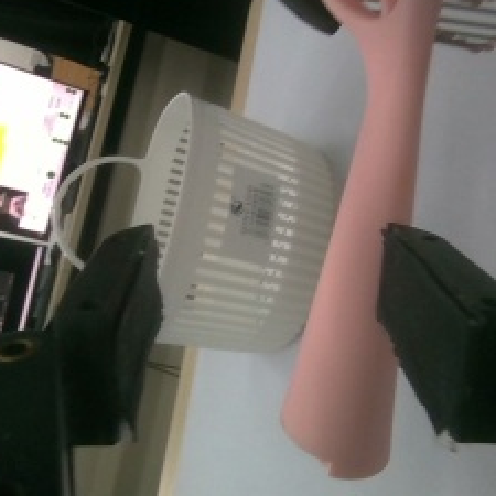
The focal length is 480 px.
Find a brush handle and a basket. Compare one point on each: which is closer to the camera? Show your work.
Brush handle: at (338, 411), depth ≈ 11.9 cm
Basket: at (236, 195), depth ≈ 25.6 cm
Depths: 11.9 < 25.6
Answer: brush handle
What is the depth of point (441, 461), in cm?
18.3
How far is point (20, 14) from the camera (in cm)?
193.1
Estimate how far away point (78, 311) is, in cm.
7.5
